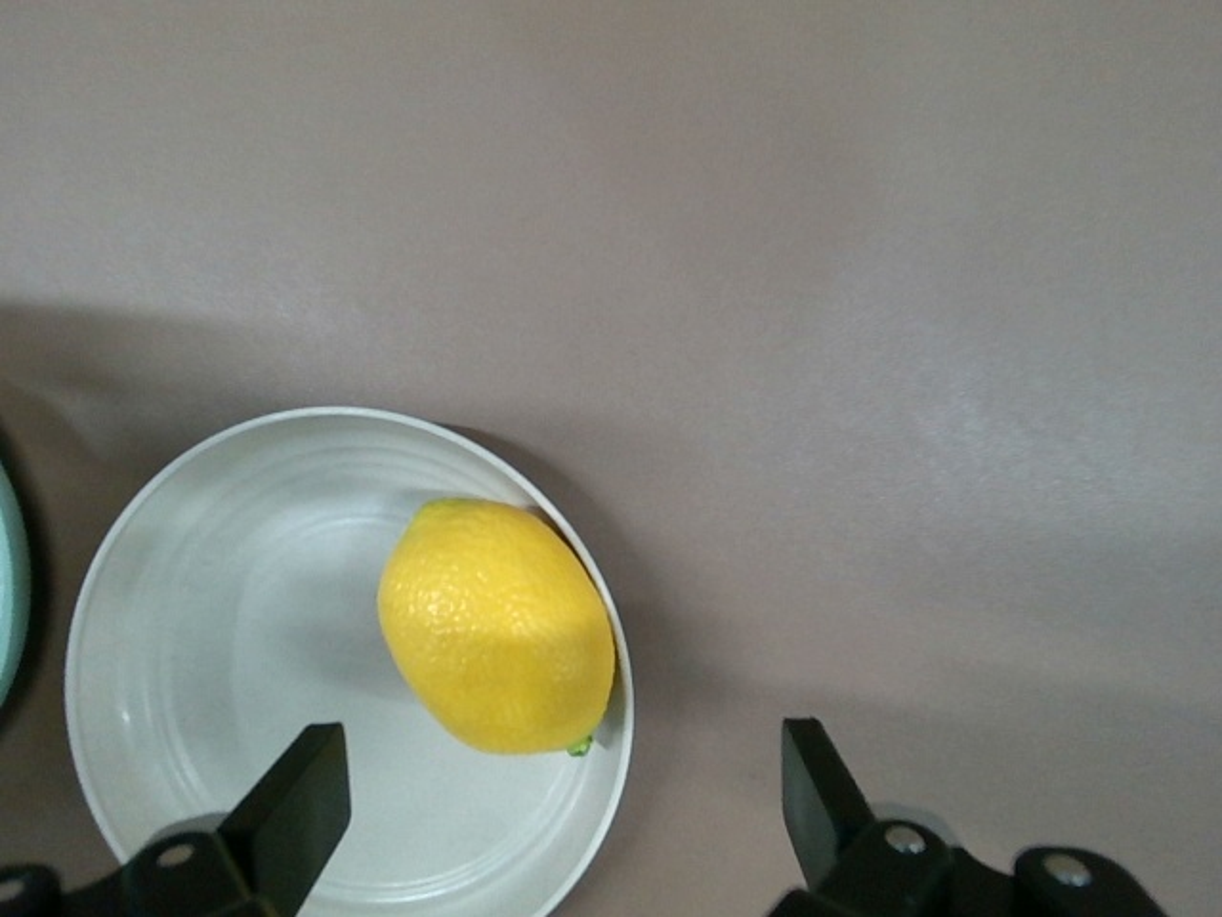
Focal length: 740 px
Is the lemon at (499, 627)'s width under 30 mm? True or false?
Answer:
false
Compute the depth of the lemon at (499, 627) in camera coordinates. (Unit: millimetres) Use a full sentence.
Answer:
The range from the camera to the lemon at (499, 627) is 209 mm.
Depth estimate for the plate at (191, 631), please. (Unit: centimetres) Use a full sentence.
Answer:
From the lens, the plate at (191, 631) is about 26.6 cm away.
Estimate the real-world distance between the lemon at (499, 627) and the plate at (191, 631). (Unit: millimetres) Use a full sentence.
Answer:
A straight line from the lemon at (499, 627) to the plate at (191, 631) would be 134 mm long.
